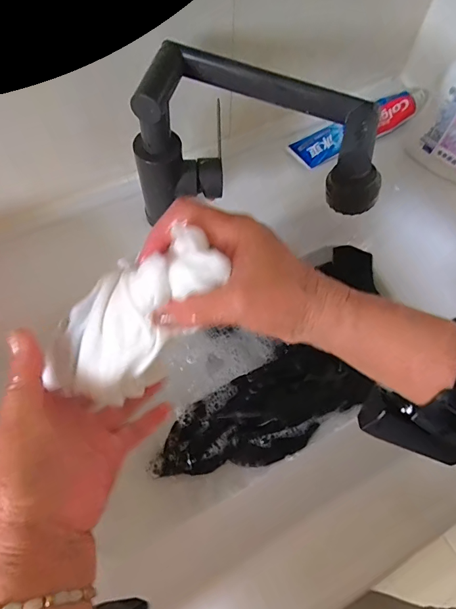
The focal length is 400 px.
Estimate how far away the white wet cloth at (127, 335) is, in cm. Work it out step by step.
Edge pixels: (198, 228), (79, 396)
Physical size ≈ 13.4 cm
Size in the image = √((198 − 79)² + (396 − 228)²) = 206 px
Depth = focal length × physical size ÷ size in the image = 400 × 13.4 ÷ 206 = 26.0 cm
